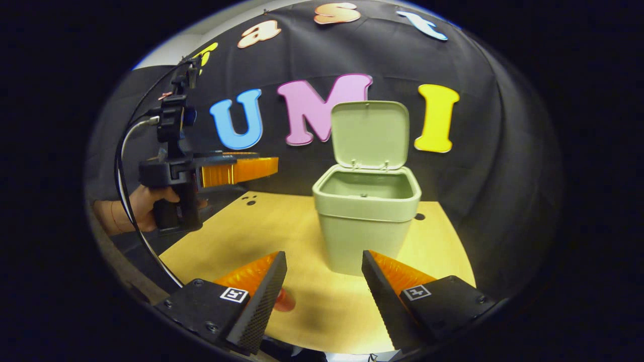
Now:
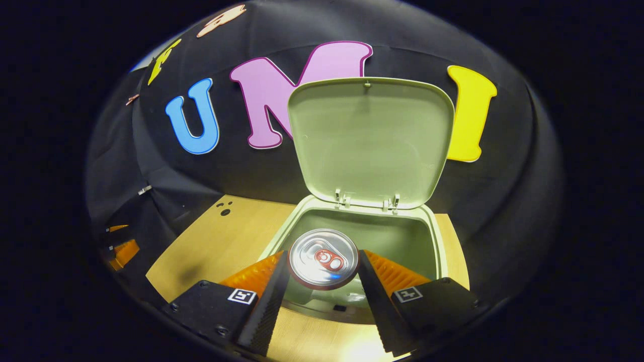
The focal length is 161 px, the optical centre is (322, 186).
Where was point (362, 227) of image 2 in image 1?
[369, 188]
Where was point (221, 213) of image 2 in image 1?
[247, 203]
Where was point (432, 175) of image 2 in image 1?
[403, 147]
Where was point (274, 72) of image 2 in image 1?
[310, 91]
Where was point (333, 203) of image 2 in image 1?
[350, 168]
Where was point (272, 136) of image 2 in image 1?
[305, 136]
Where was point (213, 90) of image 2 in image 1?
[261, 99]
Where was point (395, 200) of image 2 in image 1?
[386, 163]
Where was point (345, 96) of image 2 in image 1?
[358, 111]
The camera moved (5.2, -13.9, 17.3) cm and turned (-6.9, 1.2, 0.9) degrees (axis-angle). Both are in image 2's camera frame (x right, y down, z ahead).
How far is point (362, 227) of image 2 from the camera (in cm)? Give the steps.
Match in image 1: (369, 188)
Lens distortion: too large to triangulate
Depth by eye ≈ 29.4 cm
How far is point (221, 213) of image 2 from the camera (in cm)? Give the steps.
Match in image 1: (247, 203)
Lens distortion: too large to triangulate
Depth by eye ≈ 68.0 cm
